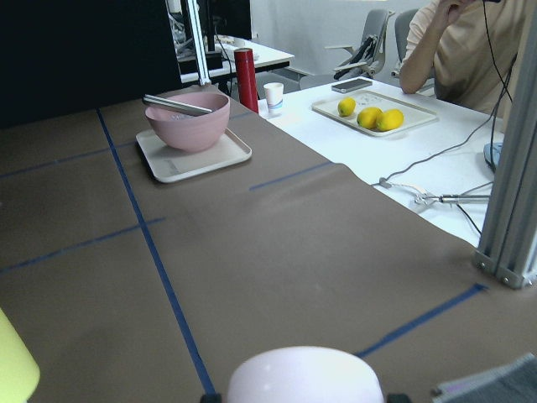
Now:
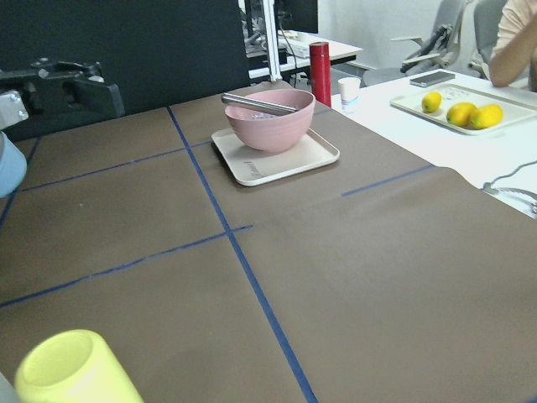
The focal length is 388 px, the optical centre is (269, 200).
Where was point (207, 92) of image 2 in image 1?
[137, 95]
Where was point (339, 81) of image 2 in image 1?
[264, 86]
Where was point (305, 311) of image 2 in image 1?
[202, 288]
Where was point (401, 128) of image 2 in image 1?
[318, 130]
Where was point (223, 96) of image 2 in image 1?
[144, 97]
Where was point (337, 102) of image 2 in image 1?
[264, 105]
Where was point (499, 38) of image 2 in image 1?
[407, 50]
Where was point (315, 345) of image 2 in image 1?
[206, 315]
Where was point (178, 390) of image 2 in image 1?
[80, 361]
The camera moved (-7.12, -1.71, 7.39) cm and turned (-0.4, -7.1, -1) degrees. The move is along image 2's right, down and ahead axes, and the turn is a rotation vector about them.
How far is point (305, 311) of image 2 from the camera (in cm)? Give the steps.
In image 1: (202, 288)
Lens distortion: small
With the camera's turn undone = (202, 288) rotated by (0.4, 7.1, 1) degrees = (249, 283)
Shift in x = 249 - 305 = -56 px
Pixels from centre = 249 - 269 = -20 px
Depth = (focal length · move right - pixels from centre · move ahead) / shift = (388 · (-7.12) - (-20) · 7.39) / (-56) = (-2762.56 - (-147.8)) / (-56) = -2614.76 / (-56) = 46.7 cm
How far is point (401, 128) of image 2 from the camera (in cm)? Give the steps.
In image 1: (318, 130)
Lens distortion: small
With the camera's turn undone = (318, 130) rotated by (0.4, 7.1, 1) degrees = (369, 127)
Shift in x = 369 - 401 = -32 px
Pixels from centre = 369 - 269 = 100 px
Depth = (focal length · move right - pixels from centre · move ahead) / shift = (388 · (-7.12) - 100 · 7.39) / (-32) = (-2762.56 - 739) / (-32) = -3501.56 / (-32) = 109.4 cm
